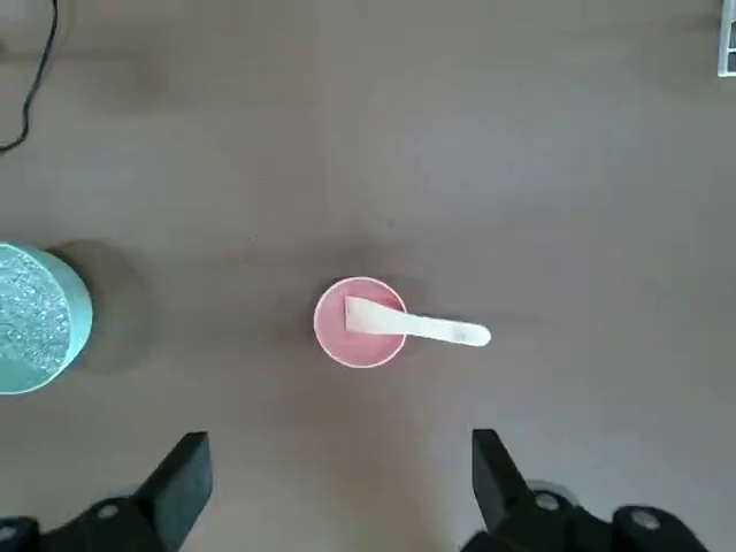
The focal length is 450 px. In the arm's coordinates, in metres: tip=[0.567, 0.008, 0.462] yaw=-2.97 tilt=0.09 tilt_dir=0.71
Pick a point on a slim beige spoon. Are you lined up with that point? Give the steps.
Slim beige spoon: pixel (420, 326)
Spot straight below the gripper: (389, 263)
Gap right in the image ≈ 0.039 m
Gap up in the image ≈ -0.068 m
Image right, in the arm's axes = (cos(yaw), sin(yaw)) = (cos(-2.97), sin(-2.97)) = (-0.985, -0.171)
Image up, in the arm's axes = (-sin(yaw), cos(yaw)) = (0.171, -0.985)
Move = gap right × image right + gap up × image up = 0.039 × (-0.985, -0.171) + (-0.068) × (0.171, -0.985) = (-0.050, 0.060) m
Goal = tip + move = (0.567, 0.008) + (-0.050, 0.060) = (0.517, 0.068) m
Length of the move = √((-0.050)² + 0.060²) = 0.078 m
Lined up (within 0.02 m)? 0.078 ≥ 0.02, so no
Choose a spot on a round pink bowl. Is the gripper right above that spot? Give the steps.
Round pink bowl: pixel (330, 331)
Spot straight below the gripper: (389, 263)
Gap right in the image ≈ -0.076 m
Gap up in the image ≈ -0.084 m
Image right, in the arm's axes = (cos(yaw), sin(yaw)) = (cos(-2.97), sin(-2.97)) = (-0.985, -0.171)
Image up, in the arm's axes = (-sin(yaw), cos(yaw)) = (0.171, -0.985)
Move = gap right × image right + gap up × image up = -0.076 × (-0.985, -0.171) + (-0.084) × (0.171, -0.985) = (0.060, 0.096) m
Goal = tip + move = (0.567, 0.008) + (0.060, 0.096) = (0.627, 0.104) m
Length of the move = √(0.060² + 0.096²) = 0.113 m
Lined up (within 0.02 m)? 0.113 ≥ 0.02, so no
